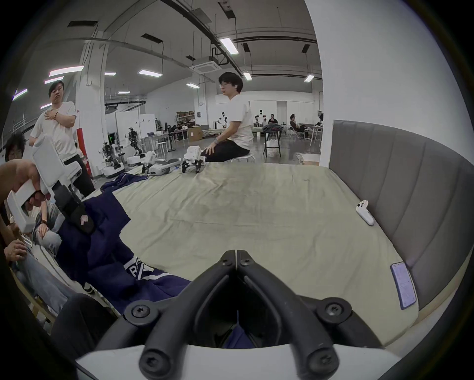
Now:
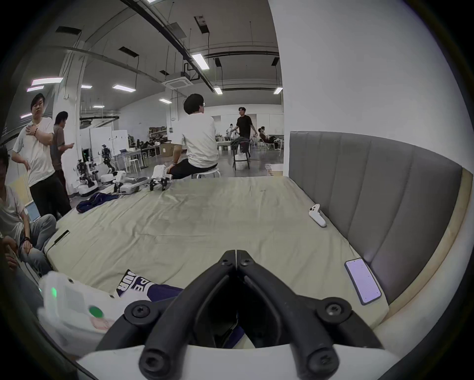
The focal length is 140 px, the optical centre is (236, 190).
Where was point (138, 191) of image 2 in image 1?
[168, 172]
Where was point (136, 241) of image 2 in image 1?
[169, 228]
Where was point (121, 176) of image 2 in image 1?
[150, 157]
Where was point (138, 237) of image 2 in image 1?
[171, 224]
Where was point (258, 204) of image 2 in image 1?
[305, 194]
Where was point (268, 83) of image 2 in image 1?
[298, 70]
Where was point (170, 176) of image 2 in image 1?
[204, 158]
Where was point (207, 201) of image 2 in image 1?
[248, 187]
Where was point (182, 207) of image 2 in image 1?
[221, 192]
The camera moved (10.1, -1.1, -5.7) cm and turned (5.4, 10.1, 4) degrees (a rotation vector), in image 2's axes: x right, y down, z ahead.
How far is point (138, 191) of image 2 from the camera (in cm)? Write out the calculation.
In image 1: (168, 172)
Lens distortion: too large to triangulate
Estimated depth ≈ 98.7 cm
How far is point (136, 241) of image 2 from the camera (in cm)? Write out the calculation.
In image 1: (169, 228)
Lens distortion: too large to triangulate
Estimated depth ≈ 45.4 cm
